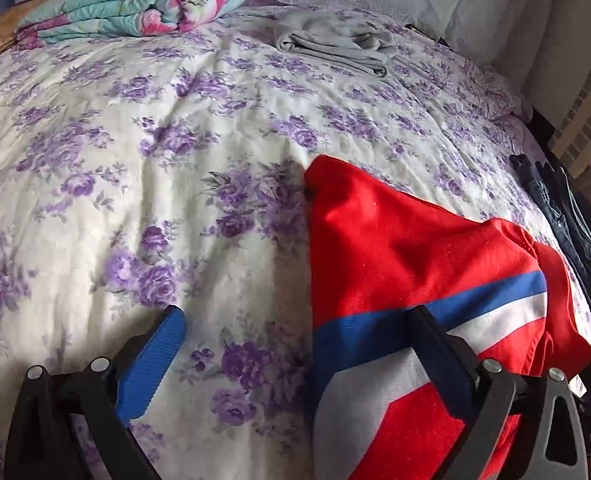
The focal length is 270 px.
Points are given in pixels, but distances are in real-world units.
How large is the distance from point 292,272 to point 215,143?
10.9 cm

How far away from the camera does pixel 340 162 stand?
15.4 centimetres

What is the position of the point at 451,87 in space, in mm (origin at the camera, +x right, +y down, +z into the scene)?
(422, -409, 552)

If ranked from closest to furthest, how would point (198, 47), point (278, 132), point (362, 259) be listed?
point (362, 259) < point (278, 132) < point (198, 47)

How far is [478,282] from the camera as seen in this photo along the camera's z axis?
11.4 centimetres

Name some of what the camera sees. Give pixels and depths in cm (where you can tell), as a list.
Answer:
- rolled floral blanket (131,5)
- grey folded garment (336,42): 38.1 cm

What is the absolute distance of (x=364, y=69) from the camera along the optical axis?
41.4 cm

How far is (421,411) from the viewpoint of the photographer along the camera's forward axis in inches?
3.19

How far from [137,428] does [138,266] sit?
73 mm

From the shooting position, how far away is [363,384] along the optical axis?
8.8cm

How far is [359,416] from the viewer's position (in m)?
0.081

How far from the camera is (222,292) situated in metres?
0.118

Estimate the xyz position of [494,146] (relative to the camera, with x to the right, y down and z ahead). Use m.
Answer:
(0.446, -0.206, 0.454)

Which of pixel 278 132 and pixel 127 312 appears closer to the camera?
pixel 127 312

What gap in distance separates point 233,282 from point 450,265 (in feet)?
0.345

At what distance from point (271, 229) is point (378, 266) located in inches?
2.39

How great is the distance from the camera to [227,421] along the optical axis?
8.3cm

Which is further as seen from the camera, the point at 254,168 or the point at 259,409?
the point at 254,168
